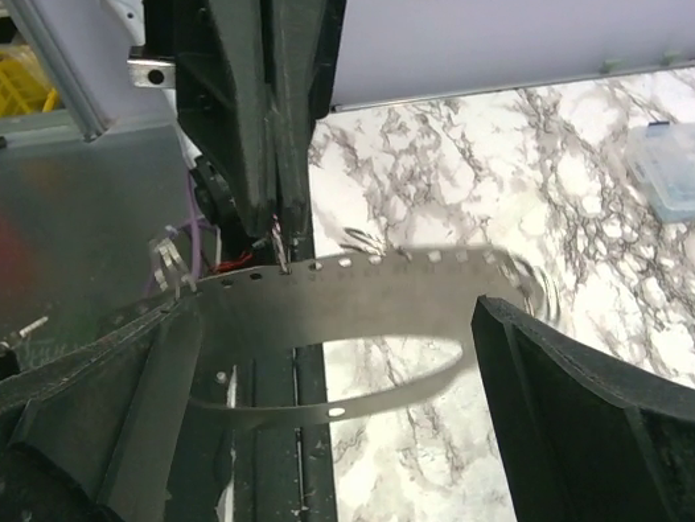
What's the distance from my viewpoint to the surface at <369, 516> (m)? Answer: 0.458 metres.
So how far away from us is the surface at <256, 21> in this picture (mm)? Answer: 147 millimetres.
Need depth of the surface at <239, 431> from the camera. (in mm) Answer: 511 millimetres.
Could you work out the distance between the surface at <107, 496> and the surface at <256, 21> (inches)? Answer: 4.9 inches.
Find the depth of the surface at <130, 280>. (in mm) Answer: 632 millimetres.
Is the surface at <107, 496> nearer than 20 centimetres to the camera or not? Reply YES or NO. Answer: YES.
